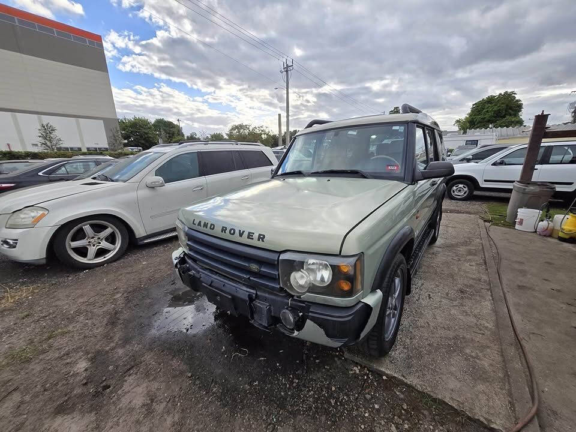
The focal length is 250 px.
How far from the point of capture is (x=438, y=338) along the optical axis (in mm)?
2254

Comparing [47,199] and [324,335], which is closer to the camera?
[324,335]

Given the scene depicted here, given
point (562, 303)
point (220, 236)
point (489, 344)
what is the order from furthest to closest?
point (562, 303) → point (489, 344) → point (220, 236)

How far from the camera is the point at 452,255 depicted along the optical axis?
3.97 m

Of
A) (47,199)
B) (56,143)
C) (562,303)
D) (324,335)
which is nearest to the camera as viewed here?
(324,335)

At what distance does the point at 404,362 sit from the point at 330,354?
0.60 metres

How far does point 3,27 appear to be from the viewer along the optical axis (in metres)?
34.7

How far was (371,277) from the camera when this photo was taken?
61.6 inches

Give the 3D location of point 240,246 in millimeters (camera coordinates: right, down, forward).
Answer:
(-323, 208, 1684)

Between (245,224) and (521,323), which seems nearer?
(245,224)

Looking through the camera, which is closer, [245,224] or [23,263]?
[245,224]

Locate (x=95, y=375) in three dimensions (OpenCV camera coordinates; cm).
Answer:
(-155, 128, 197)

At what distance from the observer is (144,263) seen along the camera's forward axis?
3871 millimetres

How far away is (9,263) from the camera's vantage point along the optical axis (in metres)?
3.90

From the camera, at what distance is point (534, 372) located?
1893 mm

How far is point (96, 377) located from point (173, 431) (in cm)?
92

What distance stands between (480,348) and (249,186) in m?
2.64

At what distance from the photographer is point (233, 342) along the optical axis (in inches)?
89.0

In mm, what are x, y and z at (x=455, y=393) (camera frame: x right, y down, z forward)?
(1188, 1260, 1742)

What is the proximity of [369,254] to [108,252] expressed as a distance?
4201 mm

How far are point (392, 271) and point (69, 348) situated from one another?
9.58 feet

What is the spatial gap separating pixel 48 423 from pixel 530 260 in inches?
226

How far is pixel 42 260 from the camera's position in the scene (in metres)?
3.35
